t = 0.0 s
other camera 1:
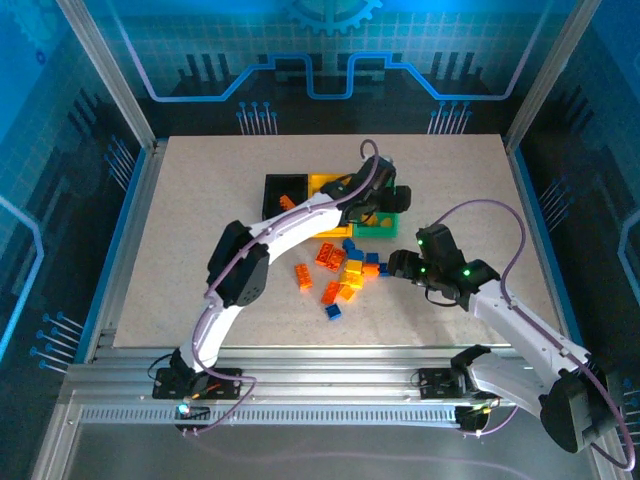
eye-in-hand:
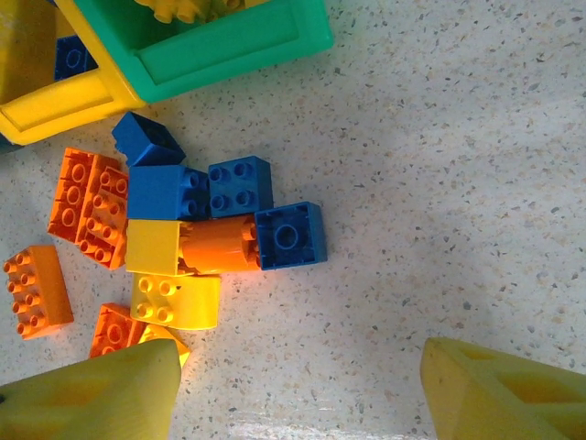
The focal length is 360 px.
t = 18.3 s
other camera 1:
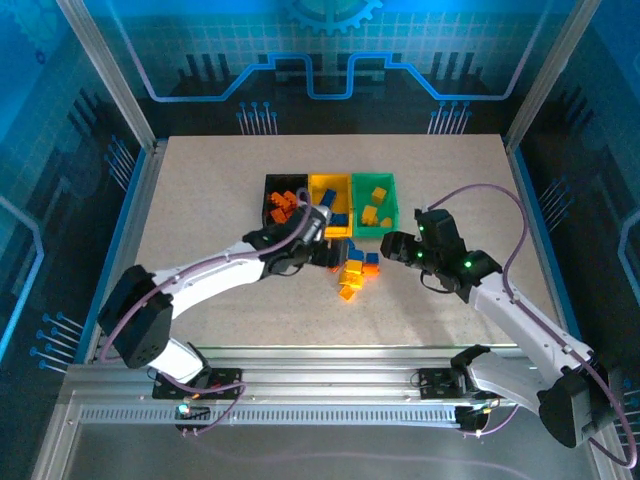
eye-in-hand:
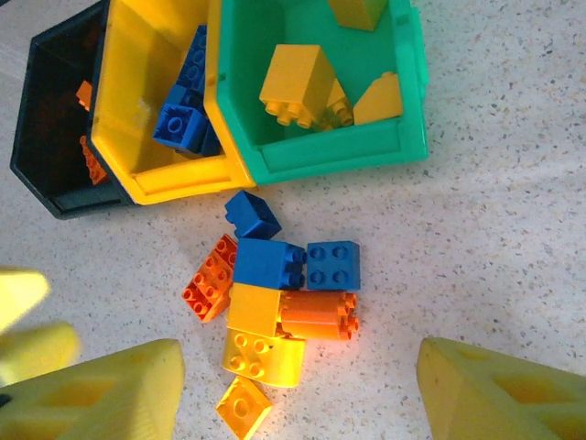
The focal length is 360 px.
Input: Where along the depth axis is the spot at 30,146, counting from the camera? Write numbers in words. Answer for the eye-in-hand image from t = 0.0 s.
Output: Twelve inches.
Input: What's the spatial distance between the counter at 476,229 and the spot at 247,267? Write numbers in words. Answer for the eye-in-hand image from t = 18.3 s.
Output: Six inches.
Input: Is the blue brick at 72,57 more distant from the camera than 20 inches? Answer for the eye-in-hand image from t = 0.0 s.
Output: No.
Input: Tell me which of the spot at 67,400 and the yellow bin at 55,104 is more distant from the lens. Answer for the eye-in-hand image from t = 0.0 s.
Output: The yellow bin at 55,104.
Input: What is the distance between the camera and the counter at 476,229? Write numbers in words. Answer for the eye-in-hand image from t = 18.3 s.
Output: Nine inches.
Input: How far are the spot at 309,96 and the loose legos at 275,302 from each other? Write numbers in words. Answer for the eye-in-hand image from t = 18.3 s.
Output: Five inches.
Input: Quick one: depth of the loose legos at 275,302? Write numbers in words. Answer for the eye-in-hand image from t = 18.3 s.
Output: Nine inches.
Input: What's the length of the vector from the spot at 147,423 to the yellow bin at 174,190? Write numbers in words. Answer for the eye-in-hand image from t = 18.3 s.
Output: Nine inches.
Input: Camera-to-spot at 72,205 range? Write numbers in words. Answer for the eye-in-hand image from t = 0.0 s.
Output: Ten inches.
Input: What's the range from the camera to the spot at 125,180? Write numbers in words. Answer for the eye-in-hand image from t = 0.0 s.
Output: Nine inches.
